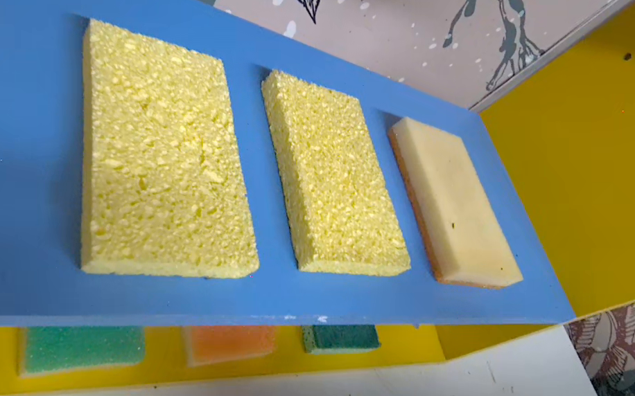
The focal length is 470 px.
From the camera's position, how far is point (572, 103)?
44.5cm

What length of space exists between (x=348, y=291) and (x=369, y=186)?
0.065 m

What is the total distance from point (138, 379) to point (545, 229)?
0.363 meters

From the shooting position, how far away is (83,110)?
20.6cm

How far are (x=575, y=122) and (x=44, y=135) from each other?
0.428 meters

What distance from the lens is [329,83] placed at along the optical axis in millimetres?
358

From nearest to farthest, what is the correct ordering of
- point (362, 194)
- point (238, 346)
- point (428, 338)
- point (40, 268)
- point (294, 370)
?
point (40, 268) < point (362, 194) < point (238, 346) < point (294, 370) < point (428, 338)

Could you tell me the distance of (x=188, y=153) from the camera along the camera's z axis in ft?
0.711

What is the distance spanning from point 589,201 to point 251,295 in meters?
0.332

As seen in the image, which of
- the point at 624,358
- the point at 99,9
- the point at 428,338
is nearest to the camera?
the point at 99,9

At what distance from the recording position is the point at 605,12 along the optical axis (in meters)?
0.764

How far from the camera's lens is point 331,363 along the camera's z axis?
16.28 inches

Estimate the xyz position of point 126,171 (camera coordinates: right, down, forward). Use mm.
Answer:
(-82, -11, 190)

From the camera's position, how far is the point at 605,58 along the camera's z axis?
1.410ft

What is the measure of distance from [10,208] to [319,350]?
0.278m

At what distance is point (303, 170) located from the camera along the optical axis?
0.868 feet

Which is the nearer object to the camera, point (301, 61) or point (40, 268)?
point (40, 268)

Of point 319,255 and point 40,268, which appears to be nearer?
point 40,268

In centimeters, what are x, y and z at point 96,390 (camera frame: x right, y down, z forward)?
(-14.1, 11.4, 28.7)

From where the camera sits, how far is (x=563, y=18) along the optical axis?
75.3cm

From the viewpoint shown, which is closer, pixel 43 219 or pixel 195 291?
pixel 43 219

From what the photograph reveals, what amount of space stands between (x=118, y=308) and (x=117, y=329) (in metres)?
0.118

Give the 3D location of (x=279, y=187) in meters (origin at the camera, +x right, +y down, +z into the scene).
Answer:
(-0.024, -0.006, 0.268)
